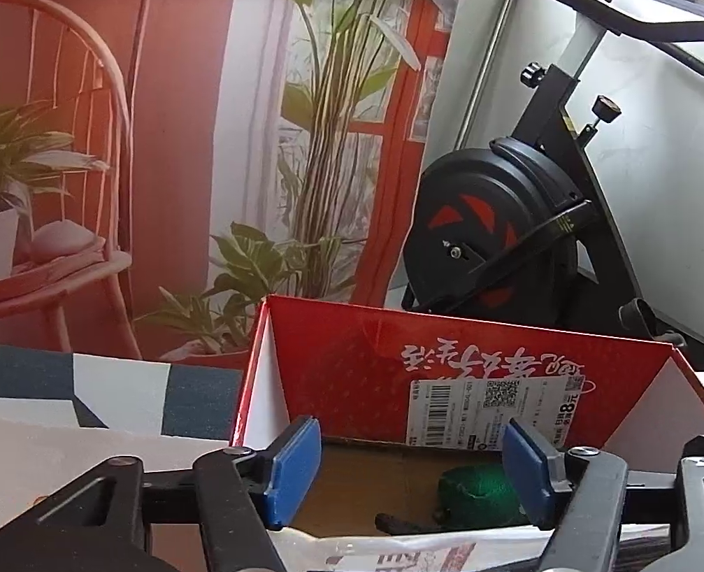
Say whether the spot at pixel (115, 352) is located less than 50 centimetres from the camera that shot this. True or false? false
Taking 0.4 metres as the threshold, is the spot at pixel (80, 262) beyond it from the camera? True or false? true
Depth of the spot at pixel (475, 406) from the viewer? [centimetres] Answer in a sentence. The spot at pixel (475, 406) is at a depth of 36.3 centimetres.
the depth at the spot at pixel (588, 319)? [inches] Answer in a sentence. The distance from the camera to the spot at pixel (588, 319) is 38.7 inches.
